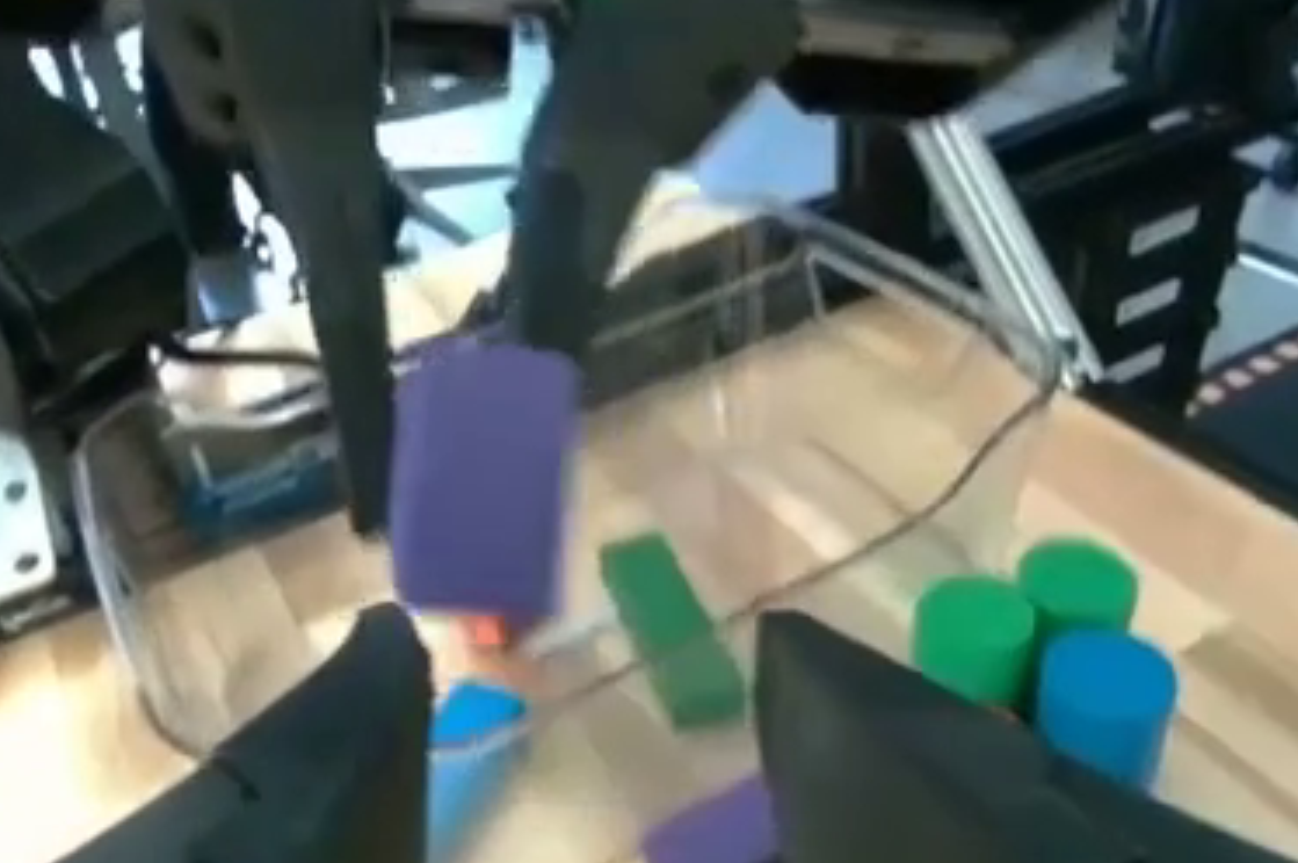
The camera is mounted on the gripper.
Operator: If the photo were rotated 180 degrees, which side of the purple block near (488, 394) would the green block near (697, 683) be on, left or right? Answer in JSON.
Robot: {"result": "left"}
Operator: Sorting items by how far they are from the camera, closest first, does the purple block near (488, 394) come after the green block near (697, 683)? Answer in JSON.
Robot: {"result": "no"}
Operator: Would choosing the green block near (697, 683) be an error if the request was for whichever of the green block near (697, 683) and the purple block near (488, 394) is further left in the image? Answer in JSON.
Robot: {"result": "yes"}
